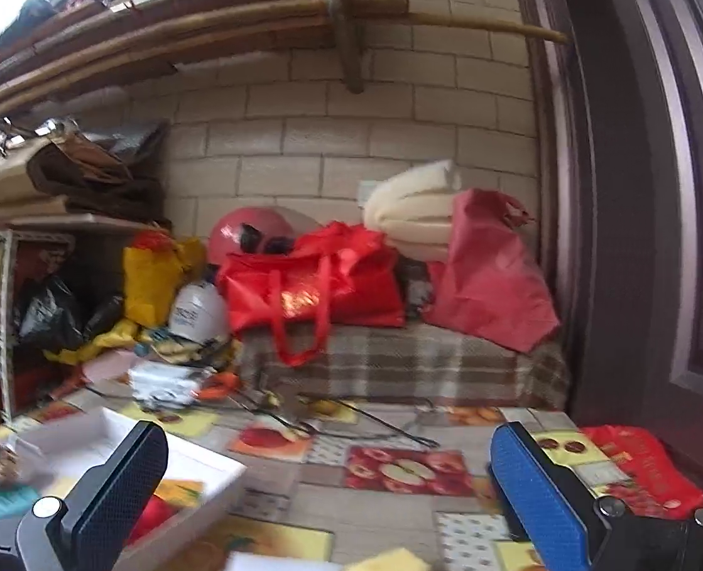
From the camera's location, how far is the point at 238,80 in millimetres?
1175

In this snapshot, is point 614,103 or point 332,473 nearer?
point 332,473

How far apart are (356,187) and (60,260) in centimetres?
99.2

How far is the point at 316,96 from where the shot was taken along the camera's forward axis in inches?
45.37

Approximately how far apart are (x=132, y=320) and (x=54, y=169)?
0.474m

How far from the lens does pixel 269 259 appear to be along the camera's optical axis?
84.5cm

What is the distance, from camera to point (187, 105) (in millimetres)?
1193

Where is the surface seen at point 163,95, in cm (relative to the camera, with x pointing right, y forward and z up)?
(-68.8, 120.3, 72.5)

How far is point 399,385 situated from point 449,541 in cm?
48.7

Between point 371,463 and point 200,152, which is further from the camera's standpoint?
point 200,152

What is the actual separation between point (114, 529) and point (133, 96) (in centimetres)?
161.5

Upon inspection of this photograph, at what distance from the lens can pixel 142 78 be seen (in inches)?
46.59

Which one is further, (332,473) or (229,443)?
(229,443)

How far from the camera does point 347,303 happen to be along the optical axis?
788mm

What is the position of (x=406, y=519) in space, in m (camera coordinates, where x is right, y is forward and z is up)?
(0.059, 0.342, -0.237)

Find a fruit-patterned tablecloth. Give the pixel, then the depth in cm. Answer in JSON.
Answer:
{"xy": [397, 470], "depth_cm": 44.7}

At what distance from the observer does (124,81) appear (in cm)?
117.7

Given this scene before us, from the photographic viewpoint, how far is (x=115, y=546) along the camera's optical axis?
2.51 inches
